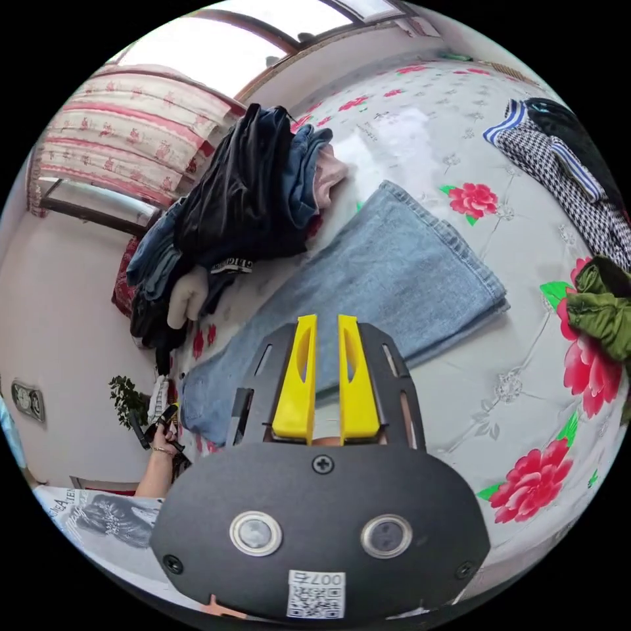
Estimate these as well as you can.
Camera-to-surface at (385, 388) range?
0.070 m
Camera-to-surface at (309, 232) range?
0.332 m
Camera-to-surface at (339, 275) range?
0.263 m
